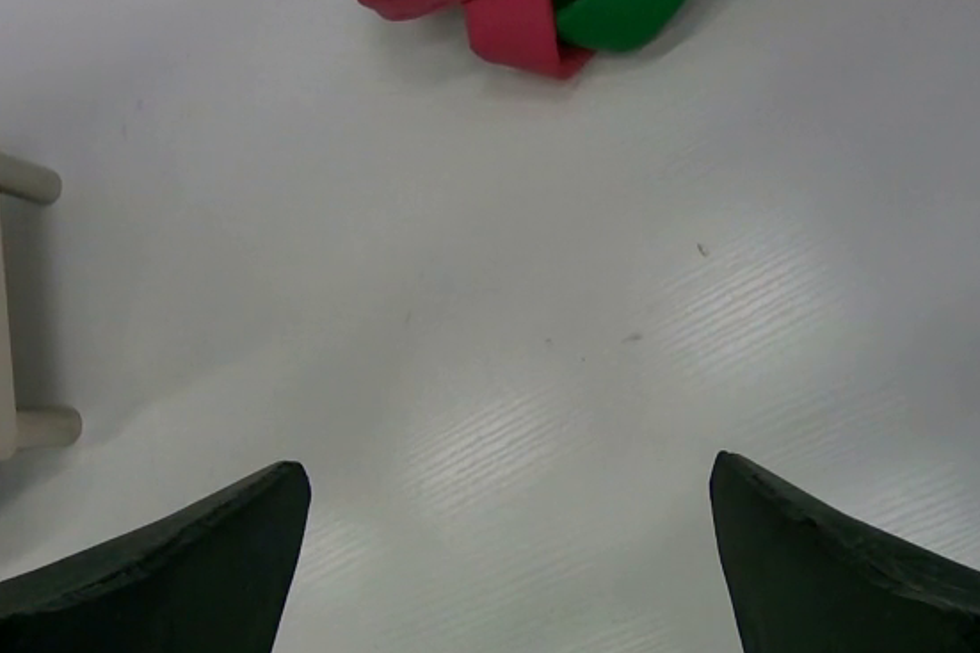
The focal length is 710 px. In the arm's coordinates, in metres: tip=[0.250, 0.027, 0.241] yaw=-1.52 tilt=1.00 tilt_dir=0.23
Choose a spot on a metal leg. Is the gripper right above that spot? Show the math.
Metal leg: pixel (43, 427)
Where the gripper would land: (636, 464)
Error right in the picture ~ -0.351 m
Error up in the picture ~ 0.024 m
Picture right, in the arm's axes = (cos(yaw), sin(yaw)) = (cos(-1.52), sin(-1.52)) = (0.051, -0.999)
Picture up, in the arm's axes = (-sin(yaw), cos(yaw)) = (0.999, 0.051)
Move = error right * picture right + error up * picture up = -0.351 * (0.051, -0.999) + 0.024 * (0.999, 0.051) = (0.006, 0.352) m
New position = tip + move = (0.250, 0.027) + (0.006, 0.352) = (0.256, 0.379) m
Length of the move = sqrt(0.006**2 + 0.352**2) = 0.352 m
Lined up (within 0.02 m)? 0.352 >= 0.02, so no
